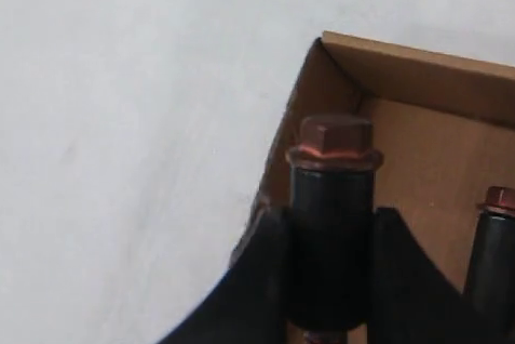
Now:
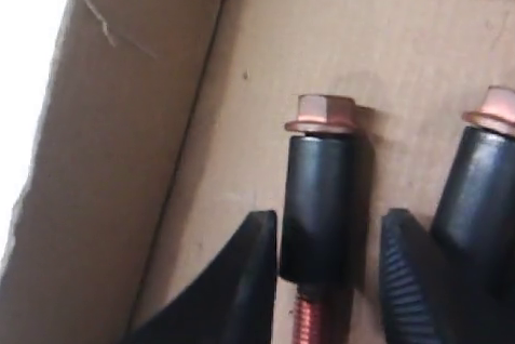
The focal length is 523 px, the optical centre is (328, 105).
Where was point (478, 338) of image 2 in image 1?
on the gripper
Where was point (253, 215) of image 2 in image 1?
on the gripper
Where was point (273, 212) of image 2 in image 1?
on the gripper
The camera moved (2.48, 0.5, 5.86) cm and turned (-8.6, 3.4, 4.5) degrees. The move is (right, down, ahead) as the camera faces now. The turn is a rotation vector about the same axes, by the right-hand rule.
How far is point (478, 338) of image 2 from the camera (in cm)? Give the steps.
In image 1: it moves with the camera, so can't triangulate
Depth by eye ≈ 7.2 cm
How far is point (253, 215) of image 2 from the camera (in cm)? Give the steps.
In image 1: it moves with the camera, so can't triangulate
Depth by eye ≈ 11.1 cm
